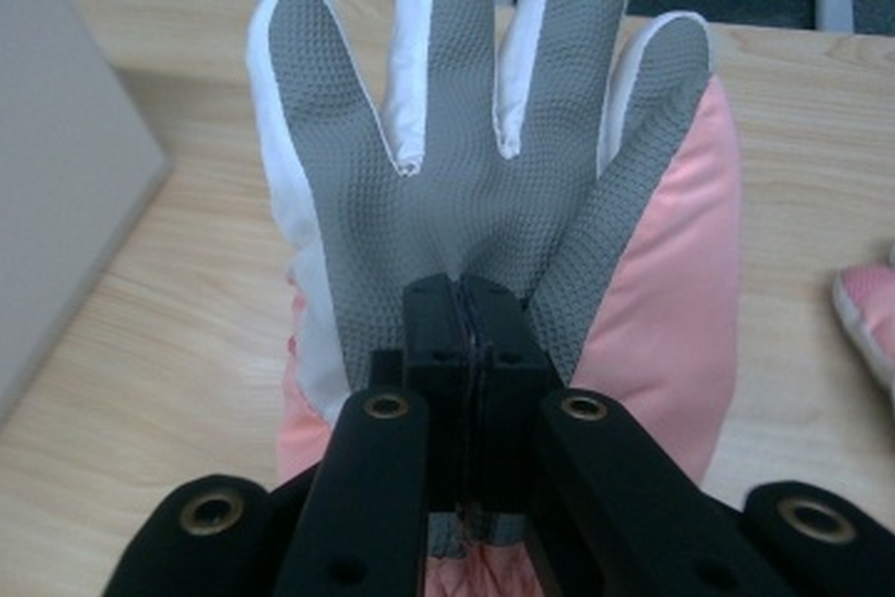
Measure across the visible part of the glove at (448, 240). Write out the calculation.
Real size: about 10.5 cm
Endpoints: (289, 240), (737, 240)
Size in pixels = 737 - 289 = 448 px
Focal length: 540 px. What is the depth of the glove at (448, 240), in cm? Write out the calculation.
Depth = focal length * real size / size in pixels = 540 * 10.5 / 448 = 12.7 cm
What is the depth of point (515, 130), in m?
0.139
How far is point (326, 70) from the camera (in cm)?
12.3
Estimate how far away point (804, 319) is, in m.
0.230
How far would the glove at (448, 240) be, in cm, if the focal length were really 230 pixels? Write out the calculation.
Depth = focal length * real size / size in pixels = 230 * 10.5 / 448 = 5.4 cm
